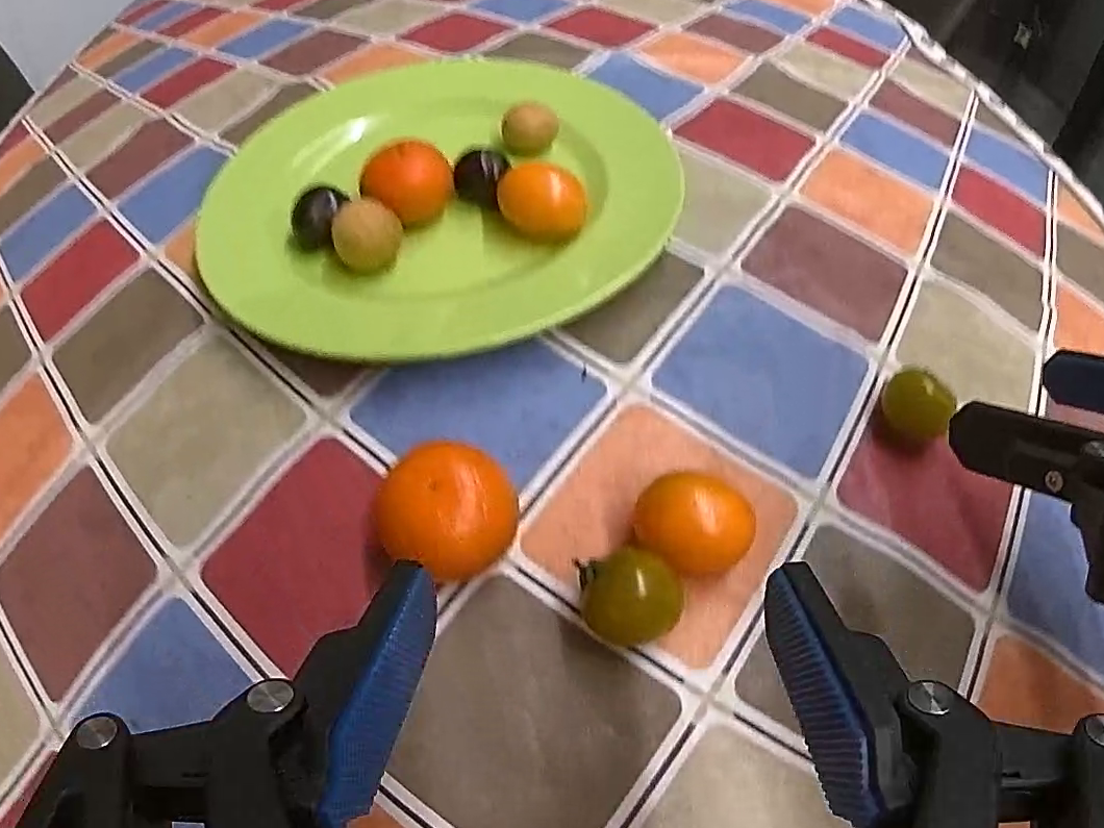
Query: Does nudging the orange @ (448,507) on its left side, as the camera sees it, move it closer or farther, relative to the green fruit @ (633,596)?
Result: closer
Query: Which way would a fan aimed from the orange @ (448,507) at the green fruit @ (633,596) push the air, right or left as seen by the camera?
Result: right
